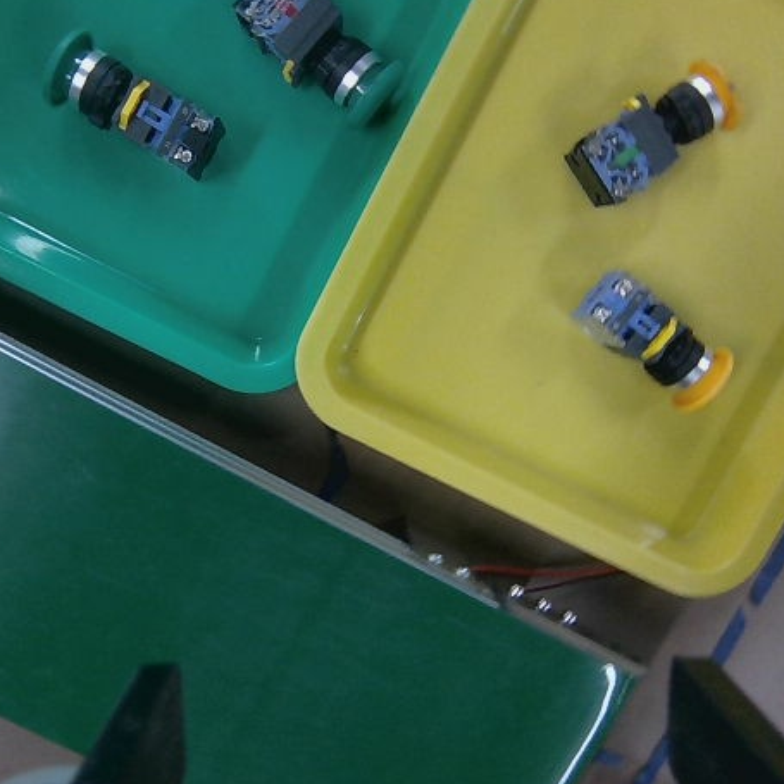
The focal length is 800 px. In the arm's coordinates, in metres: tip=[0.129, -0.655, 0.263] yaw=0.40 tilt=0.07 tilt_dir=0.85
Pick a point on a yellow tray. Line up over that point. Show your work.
Yellow tray: pixel (445, 355)
Spot straight below the gripper: (355, 470)
Gap right in the image ≈ 0.047 m
Gap up in the image ≈ 0.059 m
Image right, in the arm's axes = (cos(yaw), sin(yaw)) = (cos(0.40), sin(0.40)) = (0.921, 0.389)
Image up, in the arm's axes = (-sin(yaw), cos(yaw)) = (-0.389, 0.921)
Move = gap right · image right + gap up · image up = 0.047 · (0.921, 0.389) + 0.059 · (-0.389, 0.921) = (0.020, 0.073) m
Goal = tip + move = (0.129, -0.655) + (0.020, 0.073) = (0.149, -0.582) m
Length of the move = √(0.020² + 0.073²) = 0.076 m
Lined up before moving (within 0.02 m)? 0.076 ≥ 0.02, so no
